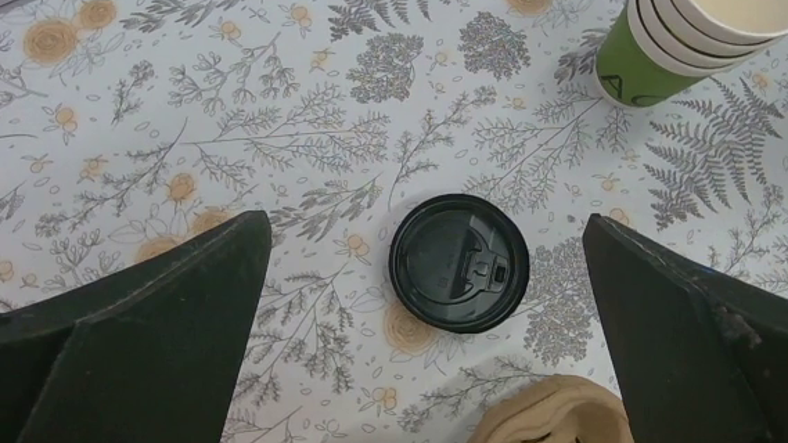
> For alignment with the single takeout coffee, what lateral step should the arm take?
0.019 meters right
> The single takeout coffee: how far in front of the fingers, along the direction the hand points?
0.107 meters
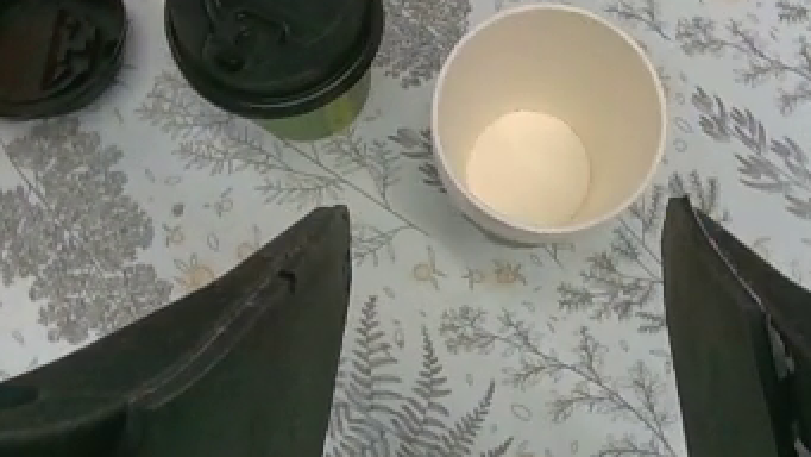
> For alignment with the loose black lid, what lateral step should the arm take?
0.248 meters left
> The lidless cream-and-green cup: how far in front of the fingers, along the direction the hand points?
0.209 meters
